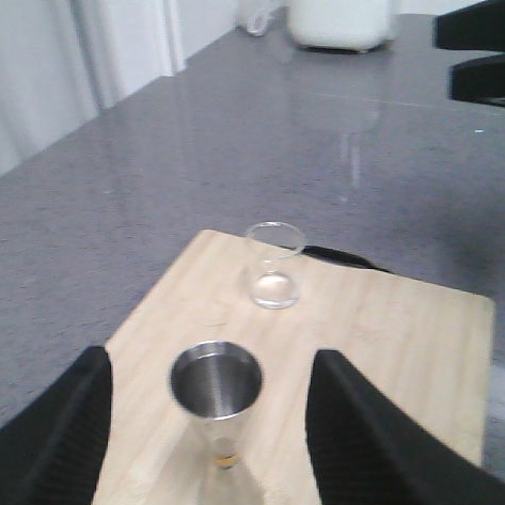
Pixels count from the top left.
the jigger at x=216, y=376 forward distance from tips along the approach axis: 126 millimeters
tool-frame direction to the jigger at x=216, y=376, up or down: down
